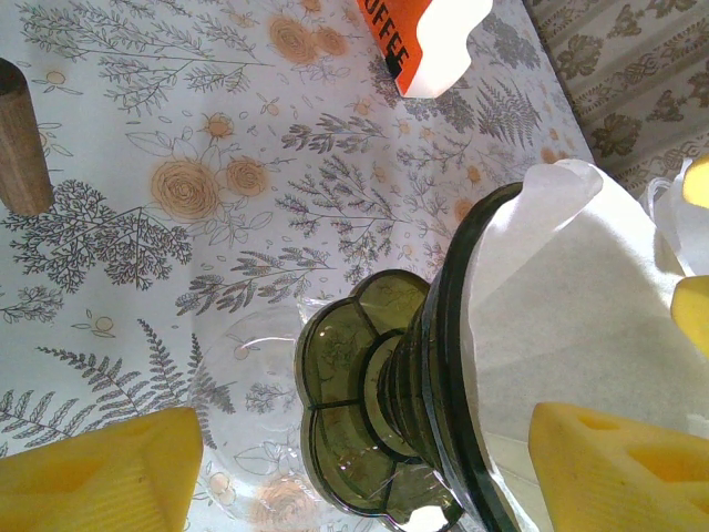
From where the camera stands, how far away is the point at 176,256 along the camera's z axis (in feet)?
0.800

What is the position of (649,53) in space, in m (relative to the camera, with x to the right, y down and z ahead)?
(0.417, -0.305, 0.611)

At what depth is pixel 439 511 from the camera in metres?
0.154

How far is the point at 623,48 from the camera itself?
0.635 meters

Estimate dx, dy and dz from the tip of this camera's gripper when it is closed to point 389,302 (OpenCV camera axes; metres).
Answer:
(0.010, -0.020, 0.077)

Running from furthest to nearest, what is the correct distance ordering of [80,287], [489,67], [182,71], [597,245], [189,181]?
[489,67] → [182,71] → [189,181] → [80,287] → [597,245]

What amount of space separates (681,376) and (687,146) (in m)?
0.625

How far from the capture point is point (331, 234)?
31.3 cm

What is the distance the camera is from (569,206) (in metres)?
0.119

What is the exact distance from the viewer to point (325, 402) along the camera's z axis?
144mm

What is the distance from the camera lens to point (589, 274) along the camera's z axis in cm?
13.2

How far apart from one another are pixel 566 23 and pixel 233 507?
803mm

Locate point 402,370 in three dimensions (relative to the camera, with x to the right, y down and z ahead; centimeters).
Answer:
(1.2, 2.9, 12.2)

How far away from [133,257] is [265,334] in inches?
3.33

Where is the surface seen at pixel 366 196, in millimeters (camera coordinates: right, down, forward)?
(6, -56, 345)

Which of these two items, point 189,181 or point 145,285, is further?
point 189,181

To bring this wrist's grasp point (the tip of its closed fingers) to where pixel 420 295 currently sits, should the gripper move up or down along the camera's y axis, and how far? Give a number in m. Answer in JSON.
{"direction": "up", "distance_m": 0.023}

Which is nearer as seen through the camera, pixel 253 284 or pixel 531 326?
pixel 531 326

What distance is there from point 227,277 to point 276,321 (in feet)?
0.131

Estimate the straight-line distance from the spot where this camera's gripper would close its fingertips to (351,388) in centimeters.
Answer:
5.7

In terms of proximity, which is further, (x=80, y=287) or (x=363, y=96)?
(x=363, y=96)

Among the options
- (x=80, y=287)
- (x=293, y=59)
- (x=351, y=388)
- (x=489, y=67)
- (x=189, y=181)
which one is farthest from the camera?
(x=489, y=67)

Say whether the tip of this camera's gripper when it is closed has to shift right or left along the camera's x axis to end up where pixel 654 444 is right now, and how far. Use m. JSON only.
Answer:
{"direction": "right", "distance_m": 0.047}

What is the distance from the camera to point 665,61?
23.59 inches

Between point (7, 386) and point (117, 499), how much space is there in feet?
0.556

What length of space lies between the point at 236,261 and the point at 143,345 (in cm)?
7.2

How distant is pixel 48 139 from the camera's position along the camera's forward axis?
0.224 metres
